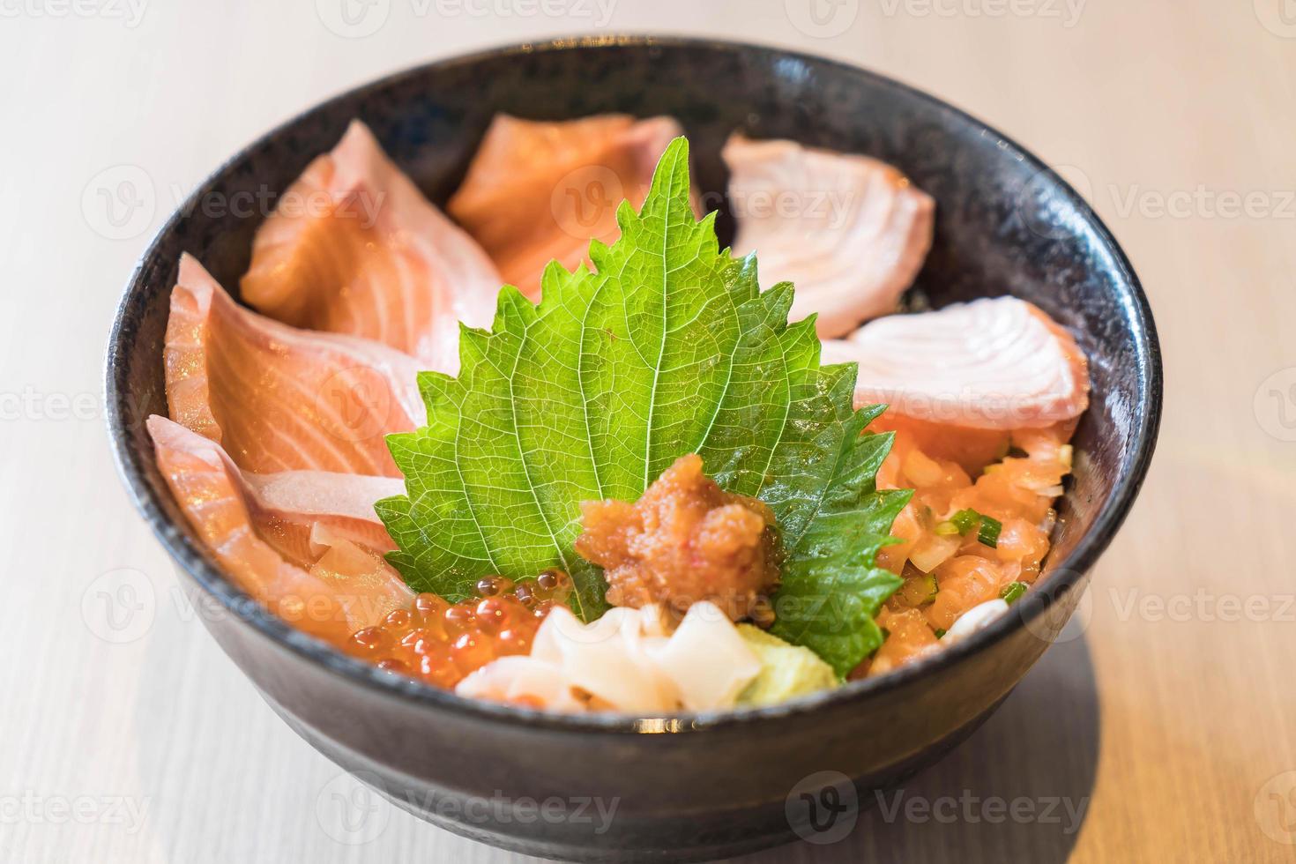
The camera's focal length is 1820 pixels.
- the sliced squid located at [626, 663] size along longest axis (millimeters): 44
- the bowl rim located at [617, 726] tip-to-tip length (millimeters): 148
